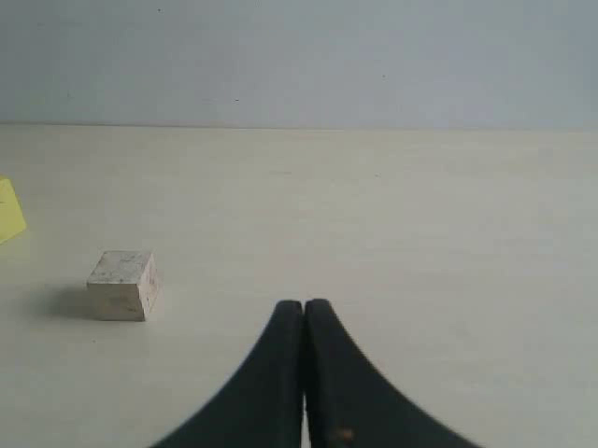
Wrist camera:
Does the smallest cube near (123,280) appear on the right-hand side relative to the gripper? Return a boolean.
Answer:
false
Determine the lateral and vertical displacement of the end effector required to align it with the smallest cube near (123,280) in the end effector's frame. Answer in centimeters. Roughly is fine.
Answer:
13 to the left, 10 down
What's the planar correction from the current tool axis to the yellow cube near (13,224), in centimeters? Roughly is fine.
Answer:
28 to the left, 10 down
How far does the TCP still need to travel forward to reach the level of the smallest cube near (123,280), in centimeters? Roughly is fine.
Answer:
20
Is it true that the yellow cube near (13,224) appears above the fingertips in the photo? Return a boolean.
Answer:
true
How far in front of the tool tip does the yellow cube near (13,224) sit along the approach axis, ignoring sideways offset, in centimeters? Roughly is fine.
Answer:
32
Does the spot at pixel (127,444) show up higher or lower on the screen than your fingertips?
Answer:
lower
